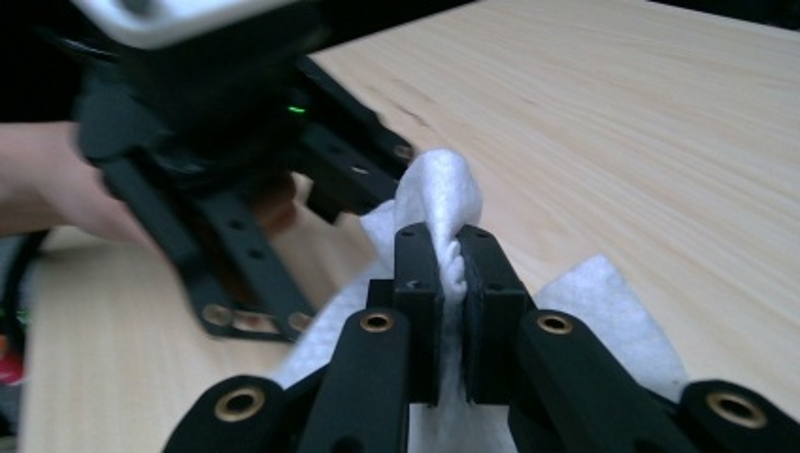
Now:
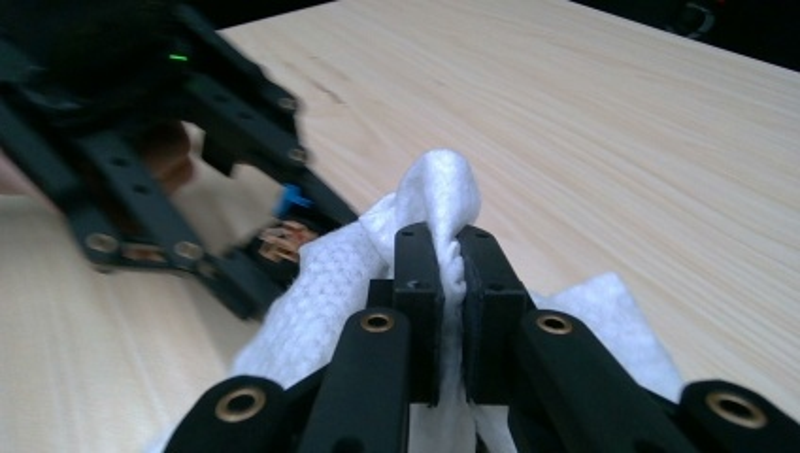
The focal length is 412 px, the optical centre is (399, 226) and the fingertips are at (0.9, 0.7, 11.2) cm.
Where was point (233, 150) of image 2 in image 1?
[341, 200]
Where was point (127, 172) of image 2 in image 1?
[243, 236]
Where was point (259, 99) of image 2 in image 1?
[373, 147]
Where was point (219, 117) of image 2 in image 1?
[333, 170]
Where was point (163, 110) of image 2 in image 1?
[277, 163]
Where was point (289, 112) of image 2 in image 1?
[404, 161]
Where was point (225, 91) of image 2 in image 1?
[339, 141]
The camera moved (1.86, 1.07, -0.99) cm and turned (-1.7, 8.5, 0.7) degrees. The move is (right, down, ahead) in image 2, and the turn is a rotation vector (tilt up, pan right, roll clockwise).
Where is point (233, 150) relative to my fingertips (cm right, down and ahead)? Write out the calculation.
Match in image 1: (341, 200)
Lens distortion: small
Corrected for the turn = (341, 200) rotated by (1.7, -8.5, -0.7) degrees = (276, 188)
Parallax in x = 276 - 233 = 43 px
Pixels from centre = 276 - 399 = -123 px
Depth = (focal length * move right - pixels from centre * move ahead) / parallax = (412 * 1.86 - (-123) * (-0.99)) / 43 = (766.32 - 121.77) / 43 = 644.55 / 43 = 15.0 cm
Right of the camera = (x - centre x) * depth / focal length = (233 - 399) * 15.0 / 412 = -6.0 cm
Down from the camera = (y - centre y) * depth / focal length = (150 - 226) * 15.0 / 412 = -2.8 cm
From the fingertips = (right, down, depth) - fingertips = (-6.0, -2.8, 15.0) - (0.9, 0.7, 11.2) = (-6.9, -3.5, 3.8) cm
Would closing now pinch that exact spot? no
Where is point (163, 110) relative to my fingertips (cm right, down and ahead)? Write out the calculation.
Match in image 1: (277, 163)
Lens distortion: small
Corrected for the turn = (277, 163) rotated by (1.7, -8.5, -0.7) degrees = (205, 148)
Parallax in x = 205 - 163 = 42 px
Pixels from centre = 205 - 399 = -194 px
Depth = (focal length * move right - pixels from centre * move ahead) / parallax = (412 * 1.86 - (-194) * (-0.99)) / 42 = (766.32 - 192.06) / 42 = 574.26 / 42 = 13.7 cm
Right of the camera = (x - centre x) * depth / focal length = (163 - 399) * 13.7 / 412 = -7.8 cm
Down from the camera = (y - centre y) * depth / focal length = (110 - 226) * 13.7 / 412 = -3.9 cm
From the fingertips = (right, down, depth) - fingertips = (-7.8, -3.9, 13.7) - (0.9, 0.7, 11.2) = (-8.7, -4.6, 2.5) cm
Would closing now pinch that exact spot? no
